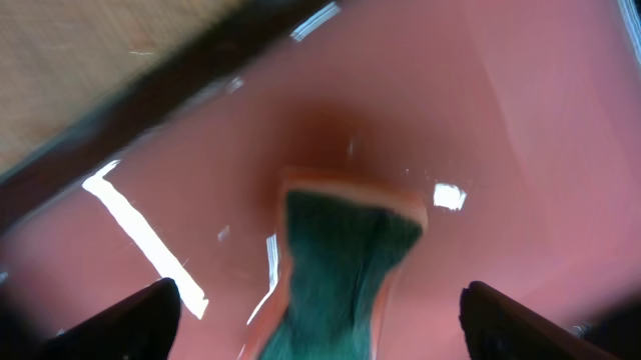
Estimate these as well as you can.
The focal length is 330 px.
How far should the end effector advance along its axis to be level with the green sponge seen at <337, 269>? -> Roughly 0.5 inches.
